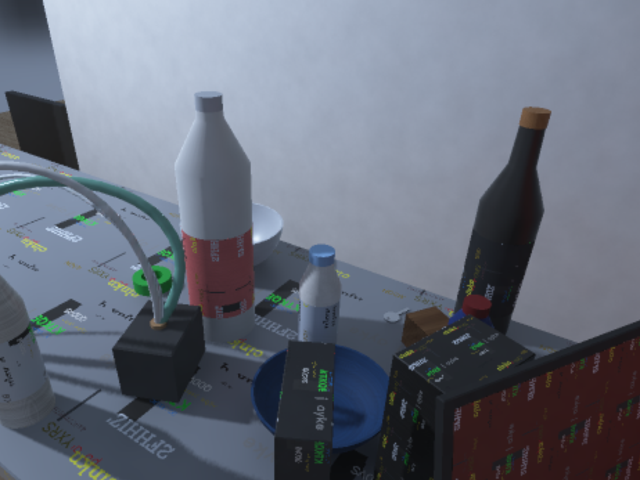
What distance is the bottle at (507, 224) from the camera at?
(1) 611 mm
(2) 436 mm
(1)

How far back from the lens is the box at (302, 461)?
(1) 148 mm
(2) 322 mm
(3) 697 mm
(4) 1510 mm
(2)

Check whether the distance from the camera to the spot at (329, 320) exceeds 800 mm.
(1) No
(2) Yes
(1)

